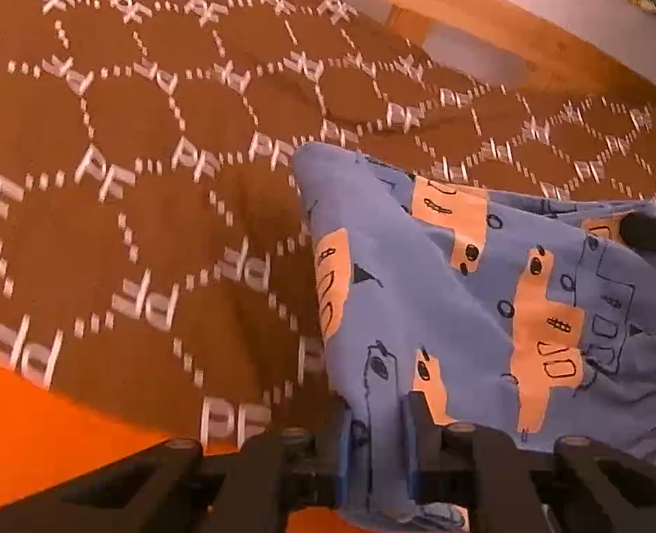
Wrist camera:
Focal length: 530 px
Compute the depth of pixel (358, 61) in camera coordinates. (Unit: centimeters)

48

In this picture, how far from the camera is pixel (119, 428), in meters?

0.21

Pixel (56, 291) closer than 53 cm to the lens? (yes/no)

yes

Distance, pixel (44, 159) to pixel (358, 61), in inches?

13

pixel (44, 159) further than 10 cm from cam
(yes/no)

yes

